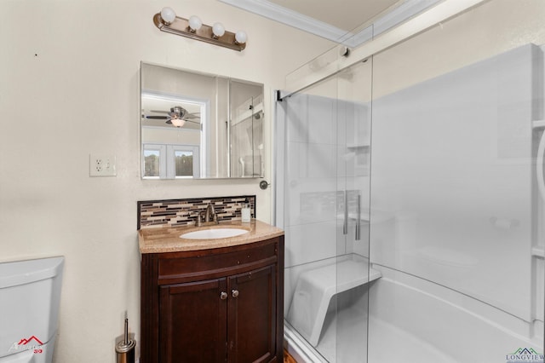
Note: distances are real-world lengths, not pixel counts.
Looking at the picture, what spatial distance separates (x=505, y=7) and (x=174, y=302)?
1.89m

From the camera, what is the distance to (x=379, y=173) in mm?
1862

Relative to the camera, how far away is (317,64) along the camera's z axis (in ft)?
5.34

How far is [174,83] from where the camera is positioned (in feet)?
4.97

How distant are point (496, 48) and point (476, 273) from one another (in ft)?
3.92

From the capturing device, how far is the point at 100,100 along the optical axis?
135cm

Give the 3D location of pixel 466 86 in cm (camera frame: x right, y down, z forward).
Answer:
(110, -54, 141)

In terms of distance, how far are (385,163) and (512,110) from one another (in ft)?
2.51

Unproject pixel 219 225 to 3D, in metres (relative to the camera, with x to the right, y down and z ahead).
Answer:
(-0.34, 0.28, 1.58)

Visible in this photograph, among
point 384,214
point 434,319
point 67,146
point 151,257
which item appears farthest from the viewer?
point 384,214

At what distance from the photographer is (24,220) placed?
3.97 ft

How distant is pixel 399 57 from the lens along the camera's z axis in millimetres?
1484

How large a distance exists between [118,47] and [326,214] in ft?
5.19

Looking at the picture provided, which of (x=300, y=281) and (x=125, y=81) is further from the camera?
(x=300, y=281)

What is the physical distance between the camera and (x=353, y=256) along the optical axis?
1438 millimetres

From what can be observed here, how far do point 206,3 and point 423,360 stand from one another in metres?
2.60

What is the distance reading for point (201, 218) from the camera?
158 centimetres

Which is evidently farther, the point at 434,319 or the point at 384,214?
the point at 384,214

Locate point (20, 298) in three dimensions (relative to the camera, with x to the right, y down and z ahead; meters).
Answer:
(-1.08, 0.50, 1.07)

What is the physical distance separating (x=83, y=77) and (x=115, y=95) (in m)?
0.16

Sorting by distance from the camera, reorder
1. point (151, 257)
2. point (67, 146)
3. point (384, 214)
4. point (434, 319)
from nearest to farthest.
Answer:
point (151, 257) < point (67, 146) < point (434, 319) < point (384, 214)

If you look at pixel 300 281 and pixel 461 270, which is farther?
pixel 300 281

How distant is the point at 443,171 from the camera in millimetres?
1551
